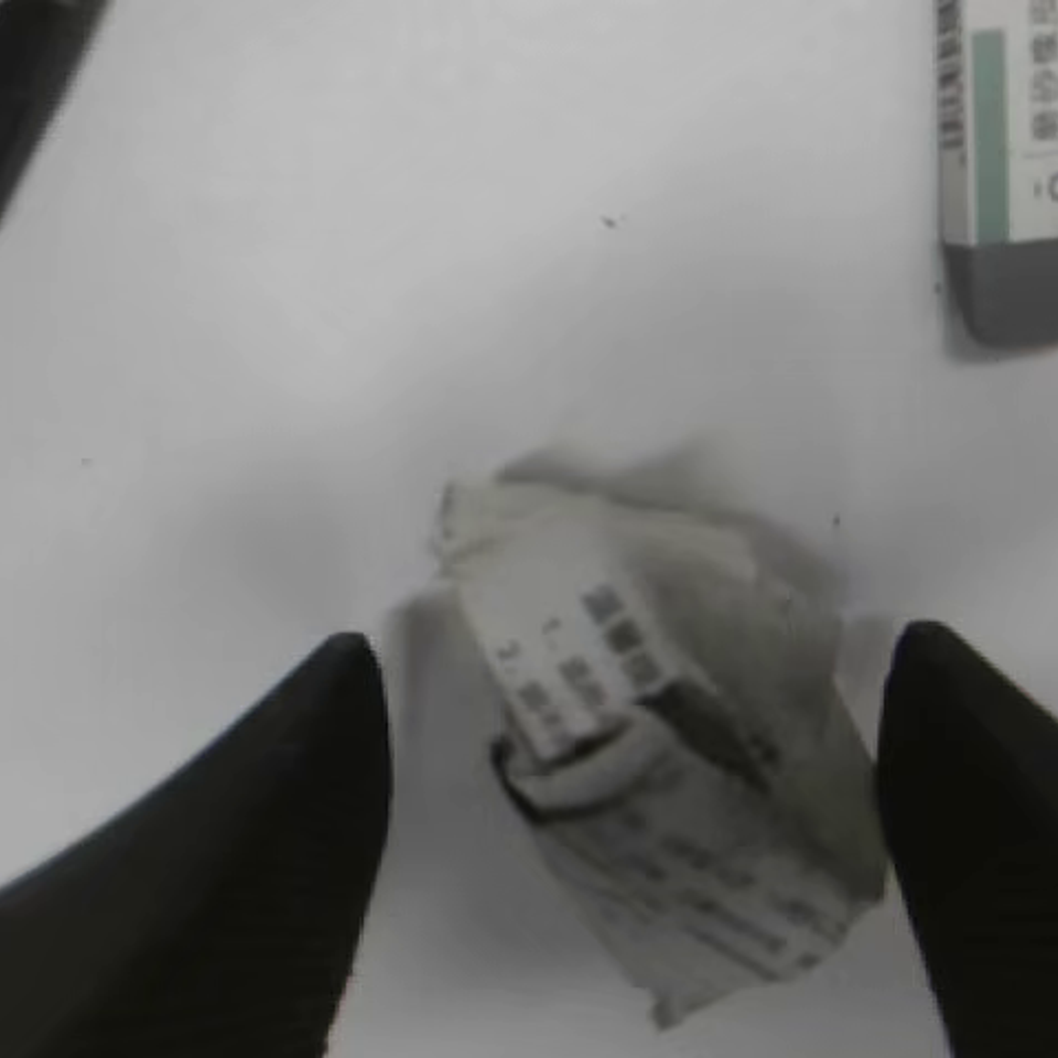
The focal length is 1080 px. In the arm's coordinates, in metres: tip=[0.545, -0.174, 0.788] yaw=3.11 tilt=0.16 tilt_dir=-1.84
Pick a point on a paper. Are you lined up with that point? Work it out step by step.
Paper: at (657, 761)
Spot straight below the gripper: (640, 715)
Error right in the image ≈ 0.001 m
Error up in the image ≈ 0.002 m
Image right, in the arm's axes = (cos(yaw), sin(yaw)) = (cos(3.11), sin(3.11)) = (-1.000, 0.032)
Image up, in the arm's axes = (-sin(yaw), cos(yaw)) = (-0.032, -1.000)
Move = error right × image right + error up × image up = 0.001 × (-1.000, 0.032) + 0.002 × (-0.032, -1.000) = (-0.001, -0.002) m
Target = tip + move = (0.545, -0.174) + (-0.001, -0.002) = (0.544, -0.176) m
Distance to move = √((-0.001)² + (-0.002)²) = 0.002 m
Lined up (within 0.02 m)? 0.002 < 0.02, so yes
